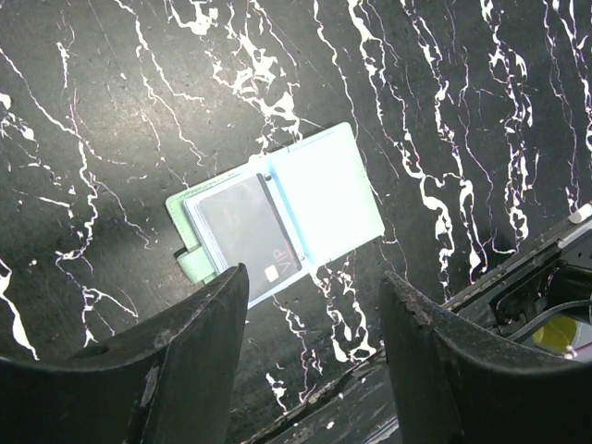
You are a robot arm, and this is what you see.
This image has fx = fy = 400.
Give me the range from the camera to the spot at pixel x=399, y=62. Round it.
About 14 inches from the camera.
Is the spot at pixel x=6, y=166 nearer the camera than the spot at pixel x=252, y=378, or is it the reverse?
The spot at pixel x=6, y=166 sits closer.
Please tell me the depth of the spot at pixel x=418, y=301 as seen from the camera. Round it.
It's roughly 4 inches from the lens.
